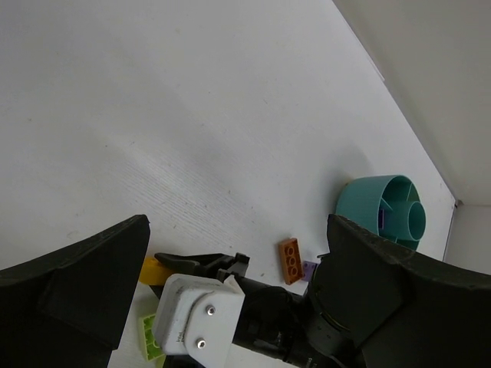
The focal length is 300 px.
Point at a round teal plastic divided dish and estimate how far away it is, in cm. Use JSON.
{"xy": [384, 205], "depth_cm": 46.7}
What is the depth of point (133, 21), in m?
0.332
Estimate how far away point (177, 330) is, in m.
0.167
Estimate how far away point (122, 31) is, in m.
0.324
